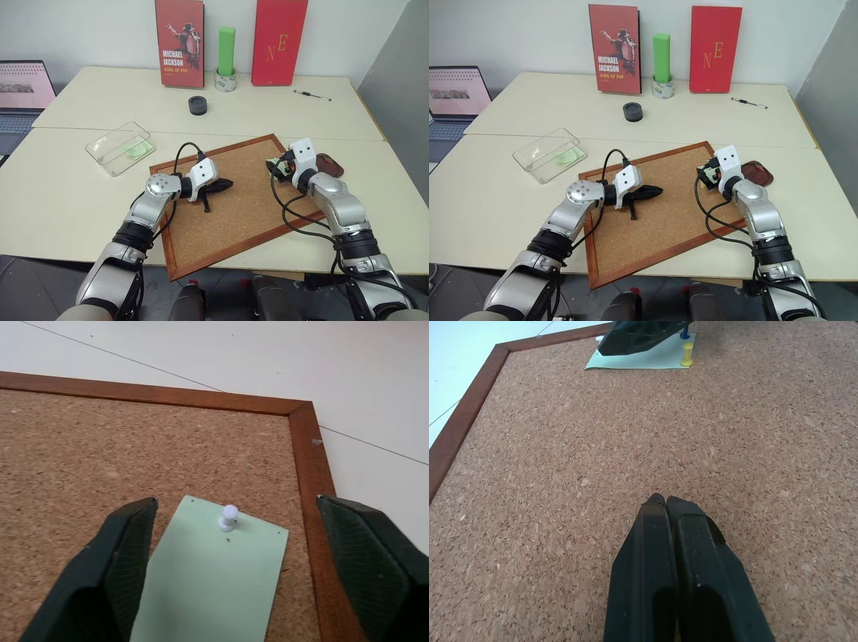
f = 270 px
Q1. How far is the green note near (211,577) from where the picture was taken, in cm?
A1. 10.4 cm.

Q2. Camera distance of the white pushpin near (229,518), in cm?
A2. 11.0 cm.

Q3. The surface at (138,378) is how far from the camera, in cm?
A3. 21.0 cm.

Q4. What's the distance to the surface at (180,530) from the camera position, in cm?
A4. 11.6 cm.

Q5. Say which is more distant from the camera: the surface at (239,523) or the surface at (175,365).
A5. The surface at (175,365).

Q6. Kindly provide the distance between the green note near (211,577) and the surface at (175,365). [cm]
A6. 18.8 cm.

